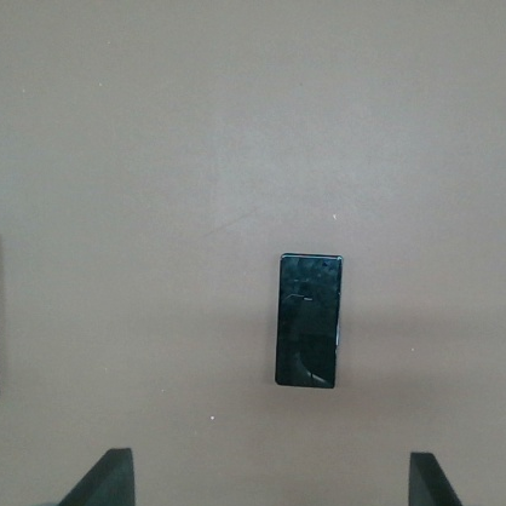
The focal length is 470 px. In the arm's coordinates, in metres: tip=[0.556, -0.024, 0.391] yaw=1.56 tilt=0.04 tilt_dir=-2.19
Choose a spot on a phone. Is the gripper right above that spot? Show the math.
Phone: pixel (310, 320)
Going straight down, the gripper lands at: (306, 313)
Offset right in the picture ≈ 0.004 m
Offset up in the picture ≈ -0.008 m
Picture right, in the arm's axes = (cos(yaw), sin(yaw)) = (cos(1.56), sin(1.56)) = (0.011, 1.000)
Picture up, in the arm's axes = (-sin(yaw), cos(yaw)) = (-1.000, 0.011)
Move = offset right × picture right + offset up × picture up = 0.004 × (0.011, 1.000) + (-0.008) × (-1.000, 0.011) = (0.008, 0.004) m
Target = tip + move = (0.556, -0.024) + (0.008, 0.004) = (0.564, -0.020) m
Length of the move = √(0.008² + 0.004²) = 0.009 m
Lined up (within 0.02 m)? 0.009 < 0.02, so yes
